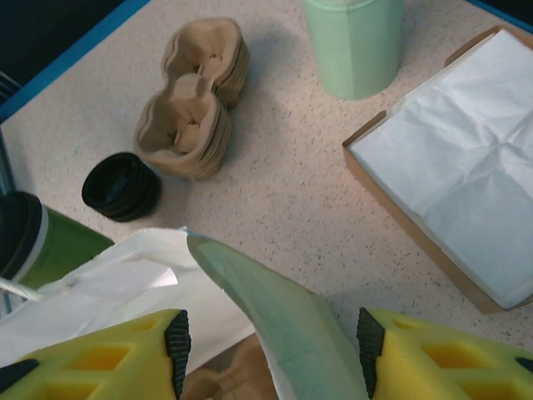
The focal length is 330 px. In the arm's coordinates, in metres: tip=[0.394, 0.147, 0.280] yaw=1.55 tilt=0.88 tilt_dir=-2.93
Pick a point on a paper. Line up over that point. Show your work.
Paper: at (450, 157)
Spot straight below the gripper: (306, 328)
Offset right in the image: about 0.121 m
Offset up in the image: about 0.156 m
Image right, in the arm's axes = (cos(yaw), sin(yaw)) = (cos(1.55), sin(1.55)) = (0.021, 1.000)
Image up, in the arm's axes = (-sin(yaw), cos(yaw)) = (-1.000, 0.021)
Move = offset right * image right + offset up * image up = 0.121 * (0.021, 1.000) + 0.156 * (-1.000, 0.021) = (-0.153, 0.124) m
Goal = tip + move = (0.394, 0.147) + (-0.153, 0.124) = (0.241, 0.271) m
Distance to move = sqrt((-0.153)^2 + 0.124^2) = 0.197 m
Lined up before moving (within 0.02 m)? 0.197 >= 0.02, so no
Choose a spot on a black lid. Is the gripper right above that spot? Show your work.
Black lid: at (21, 210)
Spot straight below the gripper: (306, 328)
Offset right in the image: about -0.226 m
Offset up in the image: about 0.089 m
Image right, in the arm's axes = (cos(yaw), sin(yaw)) = (cos(1.55), sin(1.55)) = (0.021, 1.000)
Image up, in the arm's axes = (-sin(yaw), cos(yaw)) = (-1.000, 0.021)
Move = offset right * image right + offset up * image up = -0.226 * (0.021, 1.000) + 0.089 * (-1.000, 0.021) = (-0.094, -0.224) m
Goal = tip + move = (0.394, 0.147) + (-0.094, -0.224) = (0.300, -0.077) m
Distance to move = sqrt((-0.094)^2 + (-0.224)^2) = 0.243 m
Lined up (within 0.02 m)? 0.243 >= 0.02, so no
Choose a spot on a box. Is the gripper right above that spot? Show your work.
Box: at (481, 300)
Spot straight below the gripper: (306, 328)
Offset right in the image: about 0.121 m
Offset up in the image: about 0.024 m
Image right, in the arm's axes = (cos(yaw), sin(yaw)) = (cos(1.55), sin(1.55)) = (0.021, 1.000)
Image up, in the arm's axes = (-sin(yaw), cos(yaw)) = (-1.000, 0.021)
Move = offset right * image right + offset up * image up = 0.121 * (0.021, 1.000) + 0.024 * (-1.000, 0.021) = (-0.021, 0.122) m
Goal = tip + move = (0.394, 0.147) + (-0.021, 0.122) = (0.373, 0.269) m
Distance to move = sqrt((-0.021)^2 + 0.122^2) = 0.124 m
Lined up (within 0.02 m)? 0.124 >= 0.02, so no
